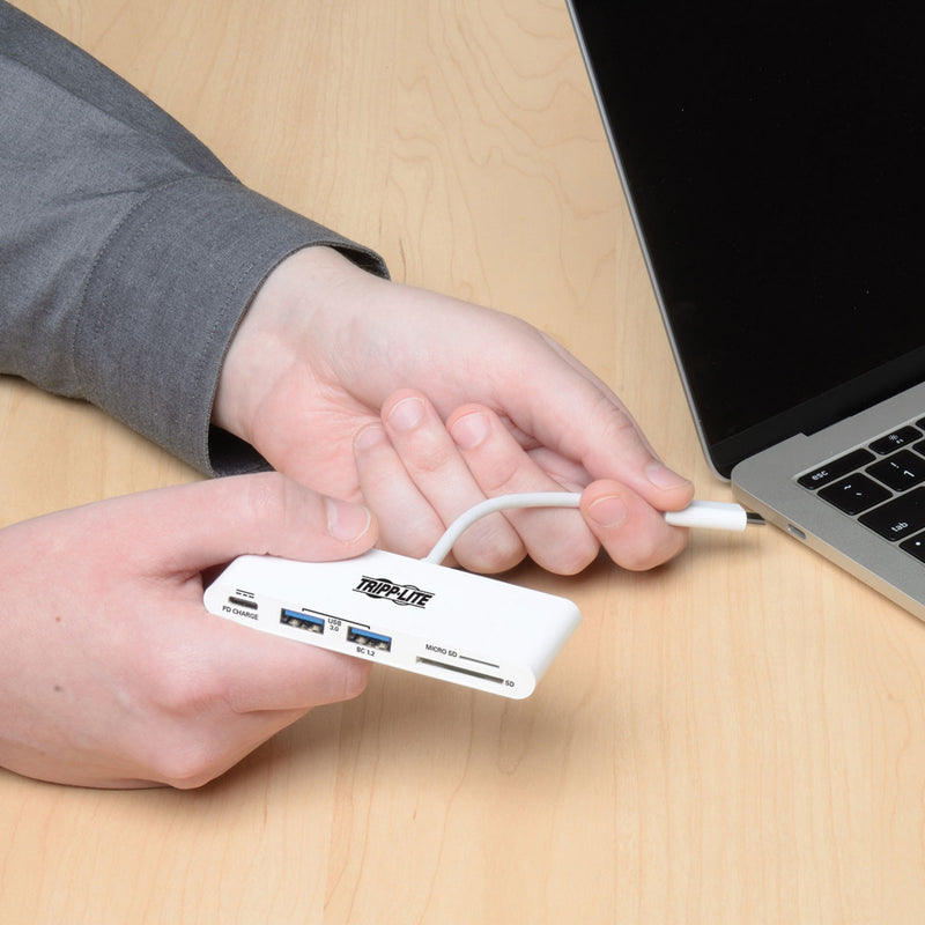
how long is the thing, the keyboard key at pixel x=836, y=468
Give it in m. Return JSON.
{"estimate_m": 0.025}
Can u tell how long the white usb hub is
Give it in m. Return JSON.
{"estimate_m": 0.094}
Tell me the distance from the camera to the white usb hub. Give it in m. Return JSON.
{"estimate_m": 0.484}
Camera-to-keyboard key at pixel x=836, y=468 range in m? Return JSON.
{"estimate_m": 0.583}
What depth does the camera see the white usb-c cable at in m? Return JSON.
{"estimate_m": 0.561}
